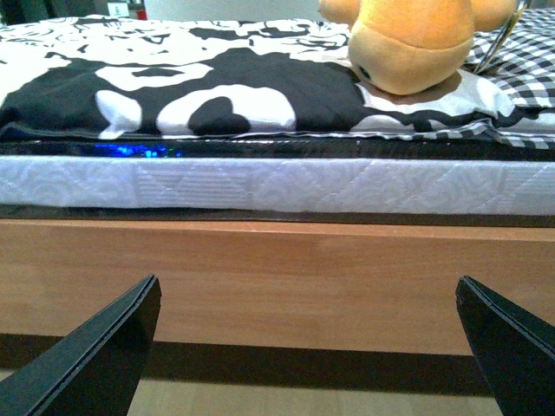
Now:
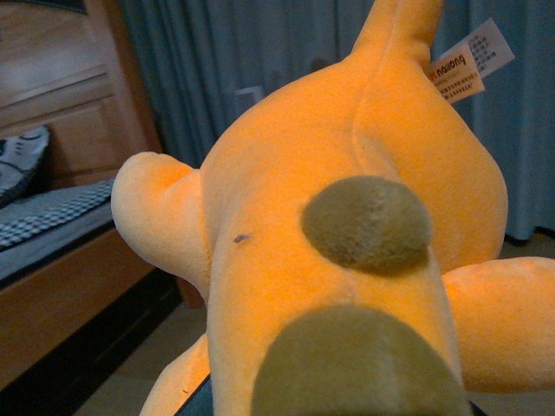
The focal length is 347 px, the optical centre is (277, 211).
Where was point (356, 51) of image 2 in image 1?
out of view
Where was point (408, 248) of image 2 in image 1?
moved
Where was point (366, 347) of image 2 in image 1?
on the gripper
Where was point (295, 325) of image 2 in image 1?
moved
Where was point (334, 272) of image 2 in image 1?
moved
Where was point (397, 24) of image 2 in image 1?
out of view
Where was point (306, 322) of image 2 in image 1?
moved
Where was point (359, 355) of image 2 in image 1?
on the gripper
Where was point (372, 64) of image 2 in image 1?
out of view
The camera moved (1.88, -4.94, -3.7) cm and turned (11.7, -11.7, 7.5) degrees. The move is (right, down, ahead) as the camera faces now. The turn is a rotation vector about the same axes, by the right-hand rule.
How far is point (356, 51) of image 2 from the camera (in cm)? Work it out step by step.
Same point in image 1: out of view, so can't triangulate
Depth by eye: about 13.3 cm
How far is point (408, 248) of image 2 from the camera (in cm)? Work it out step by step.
Same point in image 1: it moved, so can't triangulate
Depth by eye: about 6.1 cm
